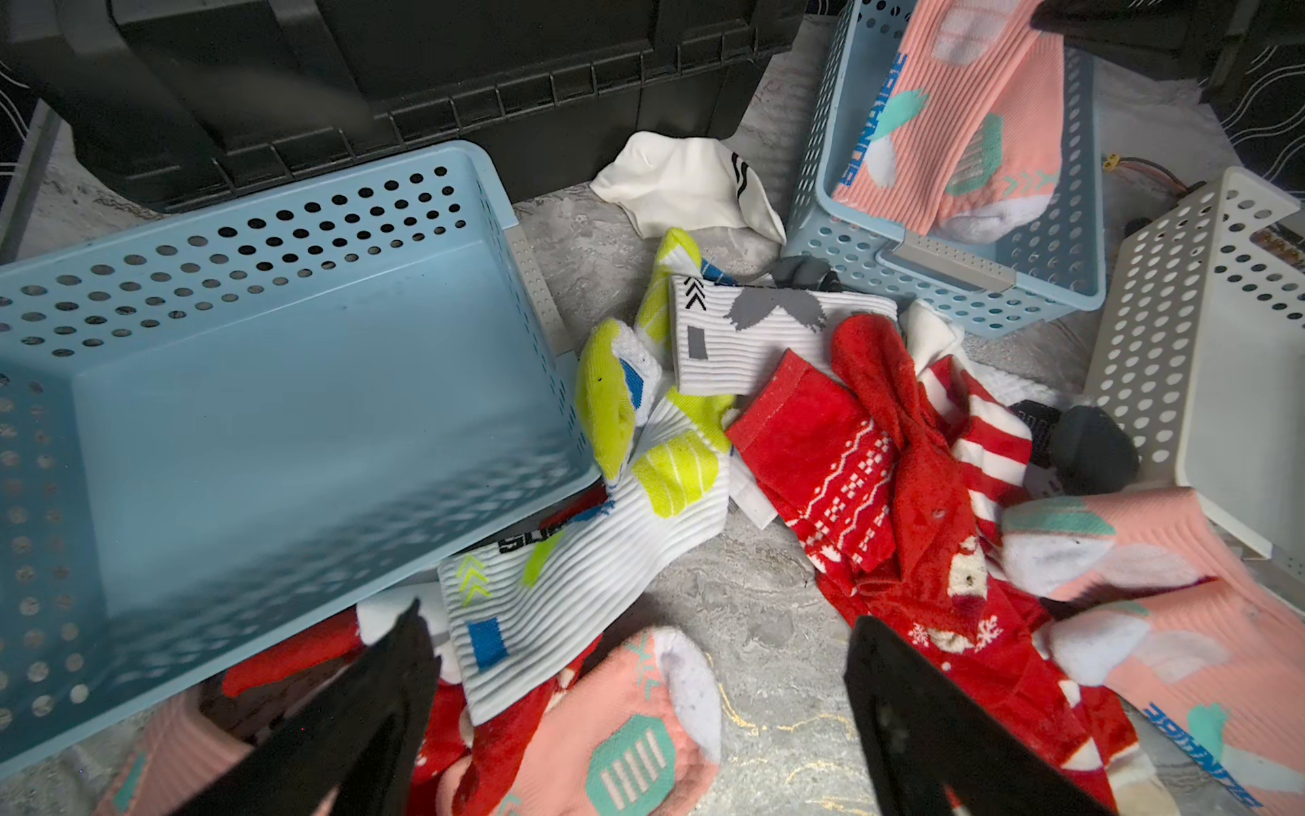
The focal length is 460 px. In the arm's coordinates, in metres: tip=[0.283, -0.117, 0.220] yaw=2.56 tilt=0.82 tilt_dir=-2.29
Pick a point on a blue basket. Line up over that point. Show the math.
Blue basket: pixel (283, 212)
Spot straight below the gripper: (598, 593)
Gap right in the picture ≈ -0.185 m
Gap up in the picture ≈ 0.188 m
Picture right, in the arm's axes = (cos(yaw), sin(yaw)) = (cos(2.56), sin(2.56)) = (-0.836, 0.549)
Picture up, in the arm's axes = (-sin(yaw), cos(yaw)) = (-0.549, -0.836)
Move = gap right × picture right + gap up × picture up = -0.185 × (-0.836, 0.549) + 0.188 × (-0.549, -0.836) = (0.051, -0.259) m
New position = tip + move = (0.283, -0.117) + (0.051, -0.259) = (0.334, -0.376) m
Length of the move = √(0.051² + (-0.259)²) = 0.264 m
Already lined up (within 0.02 m)? 0.264 ≥ 0.02, so no
